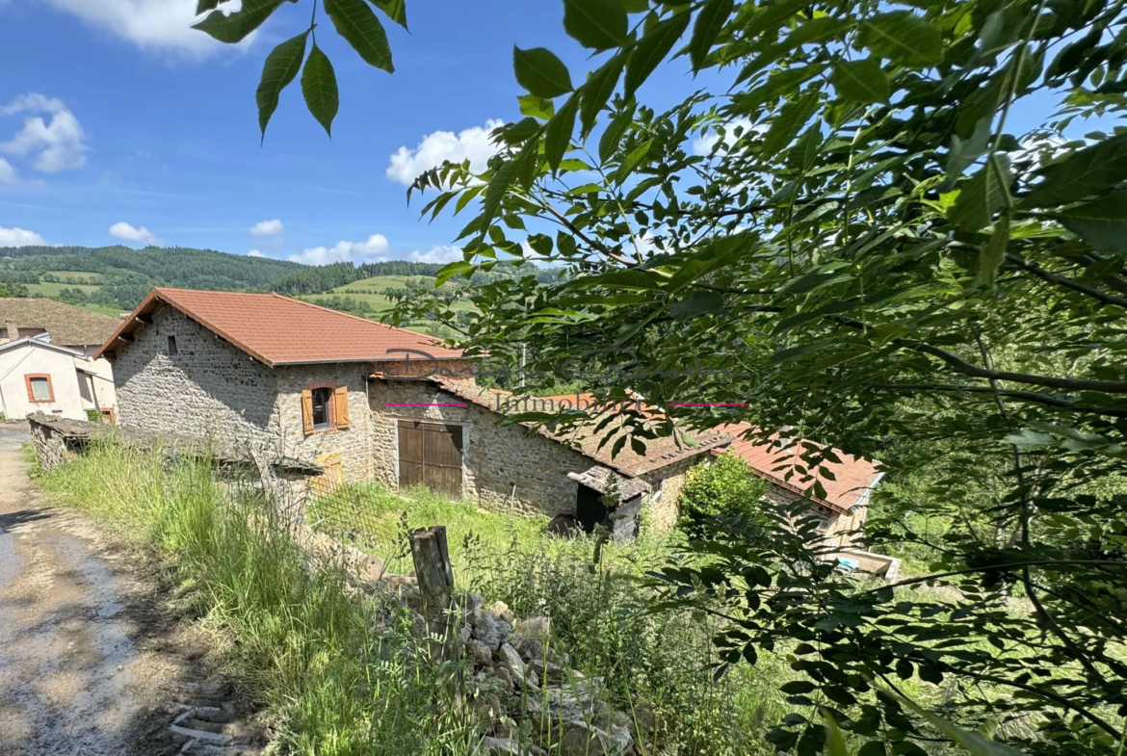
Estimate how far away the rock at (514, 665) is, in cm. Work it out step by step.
Edges: (501, 646), (524, 679)
True size: about 24.9 cm
Size in the image = sqrt((524 - 501)^2 + (679 - 646)^2) = 40 px
Focal length: about 500 px
Distance = focal length * true size / size in the image = 500 * 24.9 / 40 = 311.2 cm
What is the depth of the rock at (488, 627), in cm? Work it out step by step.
Edges: (471, 615), (506, 638)
True size: about 27.9 cm
Size in the image = sqrt((506 - 471)^2 + (638 - 615)^2) = 42 px
Distance = focal length * true size / size in the image = 500 * 27.9 / 42 = 332.1 cm
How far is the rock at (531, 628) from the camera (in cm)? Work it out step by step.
Edges: (515, 628), (550, 628)
True size: about 25.2 cm
Size in the image = 550 - 515 = 35 px
Distance = focal length * true size / size in the image = 500 * 25.2 / 35 = 360.0 cm
